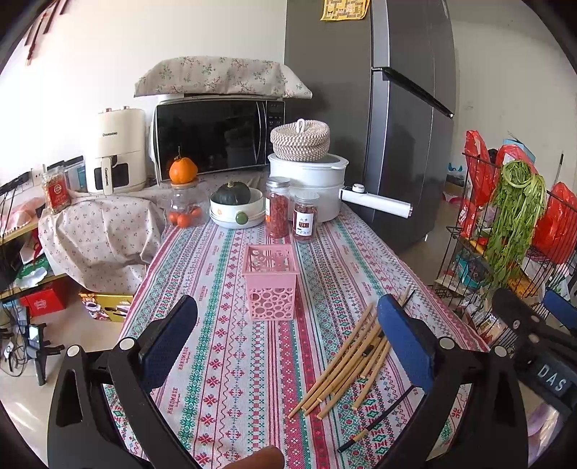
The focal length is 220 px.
Question: Is the spot at pixel (342, 182) out past 480 millimetres from the camera? Reply YES or NO.
Answer: YES

Question: From the camera, how far is the spot at pixel (167, 213)?
Answer: 590 millimetres

Question: Looking at this photo, what's the depth of the spot at pixel (273, 74)?
Answer: 614 millimetres

Question: I need to know: is the spot at pixel (461, 159) nearer the camera than the spot at pixel (388, 154) is? Reply YES or NO.
Answer: NO

Question: camera to the spot at pixel (284, 204) longer than camera to the spot at pixel (312, 426)? Reply YES or NO.
Answer: YES

Question: Work out how far the spot at pixel (461, 159) is from the spot at pixel (342, 182).
Answer: 2500 millimetres

Question: How far does the spot at pixel (167, 213) sit from the spot at pixel (312, 426)?
Answer: 629 millimetres

Question: Could you work out the distance between the spot at pixel (273, 74) and the spot at pixel (284, 204)?
Answer: 480 millimetres

